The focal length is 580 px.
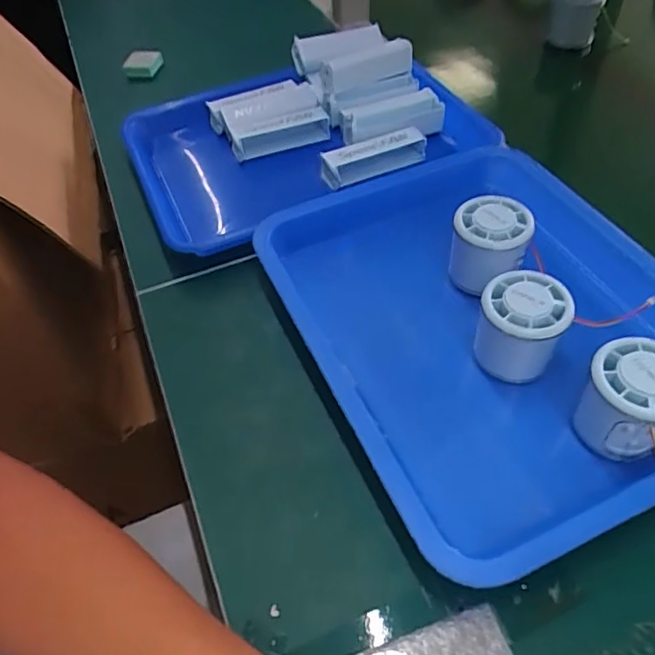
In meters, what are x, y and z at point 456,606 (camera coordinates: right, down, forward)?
(0.071, 0.154, 0.321)

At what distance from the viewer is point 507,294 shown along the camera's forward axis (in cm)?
37.8

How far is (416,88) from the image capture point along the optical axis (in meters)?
0.626

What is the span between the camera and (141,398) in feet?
2.473

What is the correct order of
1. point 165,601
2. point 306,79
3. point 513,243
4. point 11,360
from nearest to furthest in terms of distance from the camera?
point 165,601 → point 513,243 → point 11,360 → point 306,79

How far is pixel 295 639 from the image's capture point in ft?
1.034

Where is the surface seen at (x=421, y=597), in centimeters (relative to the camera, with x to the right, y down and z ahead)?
(5.3, 15.1, 32.6)

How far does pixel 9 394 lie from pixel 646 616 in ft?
1.963

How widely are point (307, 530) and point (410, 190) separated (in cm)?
31.4

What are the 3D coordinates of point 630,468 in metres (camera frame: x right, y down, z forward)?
(0.189, 0.088, 0.362)

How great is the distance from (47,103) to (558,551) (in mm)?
692

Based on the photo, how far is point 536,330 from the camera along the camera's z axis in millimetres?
365

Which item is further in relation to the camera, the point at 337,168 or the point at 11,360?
the point at 11,360

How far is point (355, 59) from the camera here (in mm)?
603

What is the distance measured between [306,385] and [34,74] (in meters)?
0.547

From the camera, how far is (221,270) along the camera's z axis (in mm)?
500

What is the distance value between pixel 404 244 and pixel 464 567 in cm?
29.5

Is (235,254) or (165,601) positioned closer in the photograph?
(165,601)

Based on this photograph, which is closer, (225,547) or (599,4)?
(225,547)

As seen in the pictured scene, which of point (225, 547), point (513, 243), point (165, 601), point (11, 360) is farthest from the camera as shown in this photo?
point (11, 360)

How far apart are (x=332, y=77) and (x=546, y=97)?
0.371 m

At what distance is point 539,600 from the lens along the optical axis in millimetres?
319

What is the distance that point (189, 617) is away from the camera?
29.5cm
